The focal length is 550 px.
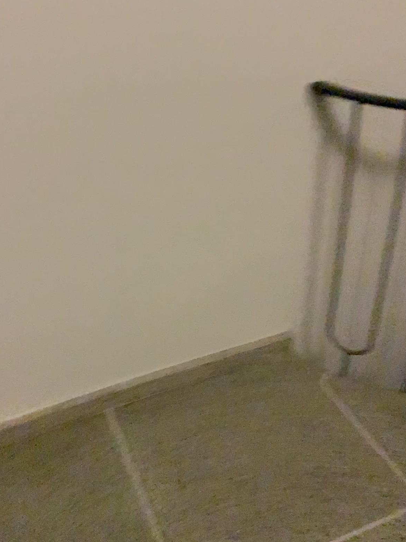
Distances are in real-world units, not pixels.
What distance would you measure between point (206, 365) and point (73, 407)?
46 centimetres

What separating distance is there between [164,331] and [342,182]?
0.73 meters

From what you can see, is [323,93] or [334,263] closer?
[323,93]

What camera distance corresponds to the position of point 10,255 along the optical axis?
143 centimetres

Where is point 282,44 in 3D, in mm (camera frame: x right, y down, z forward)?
(204, -584, 1444)

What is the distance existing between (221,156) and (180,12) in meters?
0.38

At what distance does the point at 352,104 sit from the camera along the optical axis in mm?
1625

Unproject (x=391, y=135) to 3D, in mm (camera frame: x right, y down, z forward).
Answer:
(591, -424, 1758)

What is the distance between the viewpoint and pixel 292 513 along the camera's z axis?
1.44 meters

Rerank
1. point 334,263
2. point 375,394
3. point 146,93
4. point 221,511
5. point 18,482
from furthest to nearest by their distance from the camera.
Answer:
1. point 334,263
2. point 375,394
3. point 18,482
4. point 221,511
5. point 146,93

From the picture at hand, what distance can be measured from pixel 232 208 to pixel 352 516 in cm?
89

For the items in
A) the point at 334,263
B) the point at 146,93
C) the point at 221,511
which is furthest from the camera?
the point at 334,263

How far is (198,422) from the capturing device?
171cm

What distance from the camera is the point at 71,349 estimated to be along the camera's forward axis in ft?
5.42

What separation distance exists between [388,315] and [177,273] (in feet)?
3.21

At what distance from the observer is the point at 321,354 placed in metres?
2.05

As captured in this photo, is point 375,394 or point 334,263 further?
point 334,263

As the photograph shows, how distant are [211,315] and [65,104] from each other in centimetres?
82

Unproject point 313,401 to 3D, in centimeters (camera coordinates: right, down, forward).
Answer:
(35, 42, 178)

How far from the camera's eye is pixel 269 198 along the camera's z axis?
167 cm

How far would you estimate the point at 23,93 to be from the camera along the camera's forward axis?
1250 millimetres

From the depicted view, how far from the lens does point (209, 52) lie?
1375mm

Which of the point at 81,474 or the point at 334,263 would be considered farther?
the point at 334,263
